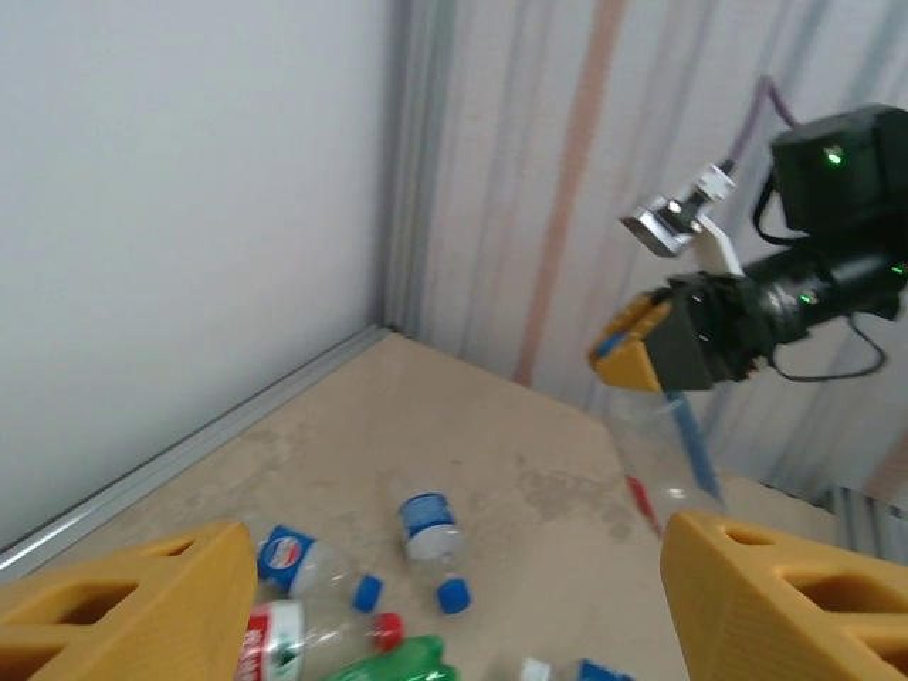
[request] Is the green bottle further left than the gripper is? (yes/no)
[reply] Yes
[request] How far vertically does the green bottle sit from the gripper's forward line, in the gripper's own frame? Roughly is fine.
[reply] 14 inches down
[request] In gripper-forward terms, how far away is the green bottle from the tips? Roughly is fine.
[reply] About 8 inches
